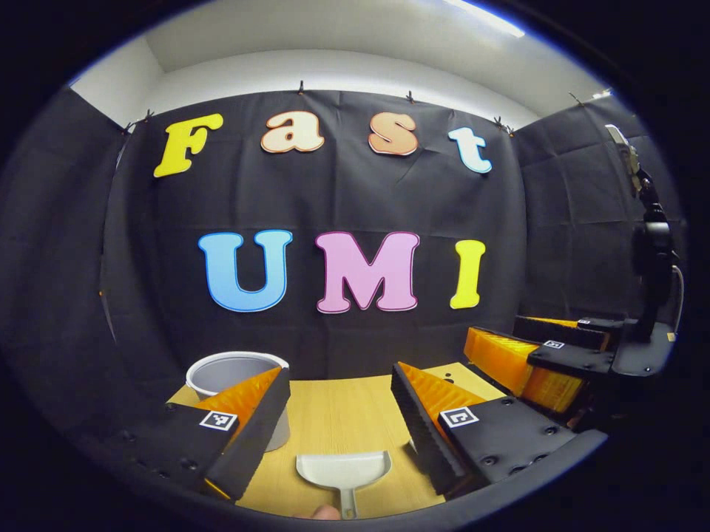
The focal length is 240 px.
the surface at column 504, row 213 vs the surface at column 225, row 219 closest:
surface at column 225, row 219
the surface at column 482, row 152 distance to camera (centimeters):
58.7
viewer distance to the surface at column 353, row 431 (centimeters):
41.2
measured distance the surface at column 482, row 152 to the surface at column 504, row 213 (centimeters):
23.1
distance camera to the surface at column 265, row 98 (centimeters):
45.0
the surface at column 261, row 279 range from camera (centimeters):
53.0
